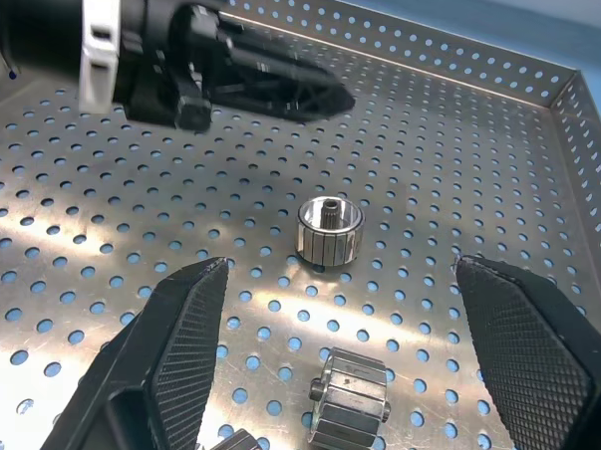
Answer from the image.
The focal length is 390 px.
### whats closer to the camera the spot at pixel column 352, row 12 or the metal rollers at column 329, row 228
Closer: the metal rollers at column 329, row 228

### whats closer to the camera the spot at pixel column 389, row 293 or the spot at pixel column 207, row 360
Closer: the spot at pixel column 207, row 360

### whats closer to the camera the spot at pixel column 46, row 9 or the spot at pixel column 39, row 90
Closer: the spot at pixel column 46, row 9

### whats closer to the camera the spot at pixel column 14, row 31 or the spot at pixel column 395, row 183
Closer: the spot at pixel column 14, row 31

### How far apart are the metal rollers at column 329, row 228 and the spot at pixel column 352, row 12 in real space, point to point, in cm?
Straight line: 27.6 cm.

